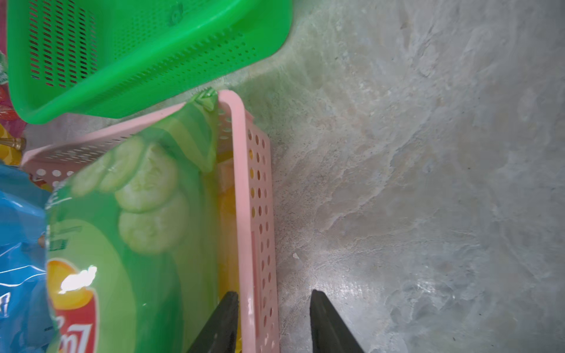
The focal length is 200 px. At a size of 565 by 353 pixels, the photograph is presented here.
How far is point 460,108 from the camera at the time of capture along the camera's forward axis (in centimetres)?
15.3

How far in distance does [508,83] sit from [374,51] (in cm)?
9.7

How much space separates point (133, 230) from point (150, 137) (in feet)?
0.159

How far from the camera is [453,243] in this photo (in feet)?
0.501

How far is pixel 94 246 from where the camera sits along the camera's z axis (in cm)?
10.2

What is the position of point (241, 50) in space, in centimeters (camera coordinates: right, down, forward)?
(-3.1, -12.2, 19.0)

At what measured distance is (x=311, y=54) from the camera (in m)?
0.197

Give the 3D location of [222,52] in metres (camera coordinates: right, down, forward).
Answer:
(-0.048, -0.117, 0.184)

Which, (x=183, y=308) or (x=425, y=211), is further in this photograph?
(x=425, y=211)

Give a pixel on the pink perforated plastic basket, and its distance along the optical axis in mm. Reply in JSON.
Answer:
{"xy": [237, 183], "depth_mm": 127}

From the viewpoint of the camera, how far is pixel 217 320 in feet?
0.225

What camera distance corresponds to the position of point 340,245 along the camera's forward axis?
7.19 inches

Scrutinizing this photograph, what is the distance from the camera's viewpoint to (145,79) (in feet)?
0.656

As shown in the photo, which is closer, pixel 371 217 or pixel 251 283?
pixel 251 283

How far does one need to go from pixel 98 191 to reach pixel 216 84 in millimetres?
176

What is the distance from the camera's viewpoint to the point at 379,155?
0.173m

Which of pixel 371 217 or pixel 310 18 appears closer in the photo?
pixel 371 217
